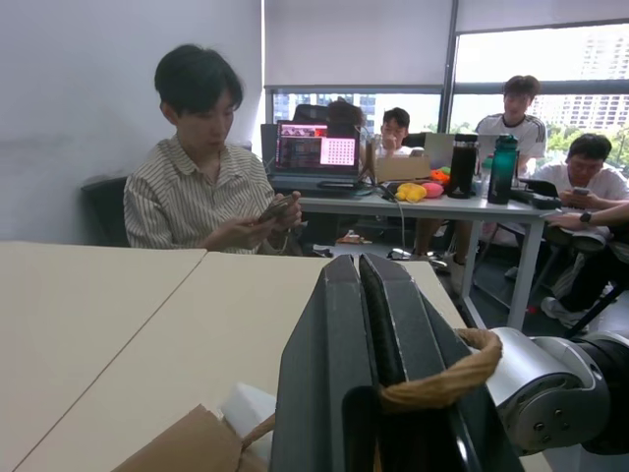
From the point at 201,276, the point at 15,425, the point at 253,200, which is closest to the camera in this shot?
the point at 15,425

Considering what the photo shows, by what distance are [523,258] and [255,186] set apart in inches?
36.93

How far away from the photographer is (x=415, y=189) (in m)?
1.301

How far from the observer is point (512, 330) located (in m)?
0.257

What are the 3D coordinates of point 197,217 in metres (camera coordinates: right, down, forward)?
(-0.306, -0.053, 1.019)

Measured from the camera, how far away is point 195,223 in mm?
1021

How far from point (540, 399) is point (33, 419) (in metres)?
0.416

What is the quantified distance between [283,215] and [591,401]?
28.74 inches

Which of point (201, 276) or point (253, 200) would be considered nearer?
point (201, 276)

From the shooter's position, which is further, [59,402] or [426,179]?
[426,179]

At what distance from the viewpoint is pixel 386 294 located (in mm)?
73

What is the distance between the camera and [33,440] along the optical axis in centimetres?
33.3

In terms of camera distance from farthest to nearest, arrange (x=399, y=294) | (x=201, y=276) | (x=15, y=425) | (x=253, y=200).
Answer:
1. (x=253, y=200)
2. (x=201, y=276)
3. (x=15, y=425)
4. (x=399, y=294)

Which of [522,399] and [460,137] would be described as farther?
[460,137]

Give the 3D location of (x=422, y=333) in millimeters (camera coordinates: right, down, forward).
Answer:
(18, 16, 66)

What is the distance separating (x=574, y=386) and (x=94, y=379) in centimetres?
43.4

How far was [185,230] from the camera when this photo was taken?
3.331 ft

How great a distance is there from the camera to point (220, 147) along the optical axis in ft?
3.499

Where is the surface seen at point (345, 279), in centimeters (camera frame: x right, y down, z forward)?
(0.6, 0.8, 7.8)

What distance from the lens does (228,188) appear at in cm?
108.6

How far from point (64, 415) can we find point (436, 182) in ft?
4.201

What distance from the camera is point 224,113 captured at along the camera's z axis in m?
0.932

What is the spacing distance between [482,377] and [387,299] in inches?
0.79
